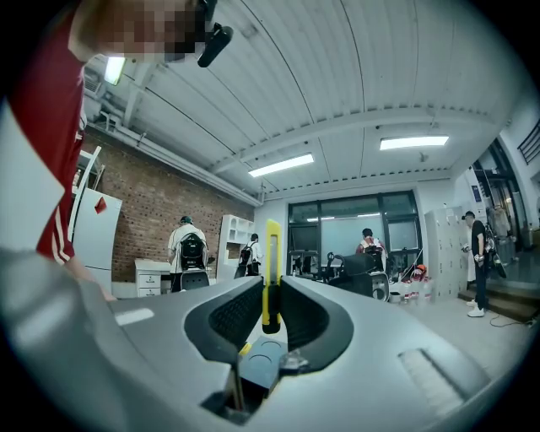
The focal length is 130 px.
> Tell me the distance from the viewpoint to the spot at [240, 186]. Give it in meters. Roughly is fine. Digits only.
3.6
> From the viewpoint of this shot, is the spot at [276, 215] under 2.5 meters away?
nope
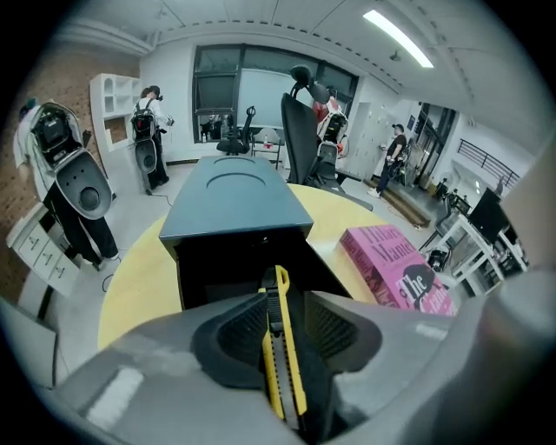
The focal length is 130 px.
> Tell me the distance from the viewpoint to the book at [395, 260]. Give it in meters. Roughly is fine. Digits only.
0.2
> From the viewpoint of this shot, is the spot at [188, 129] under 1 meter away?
nope
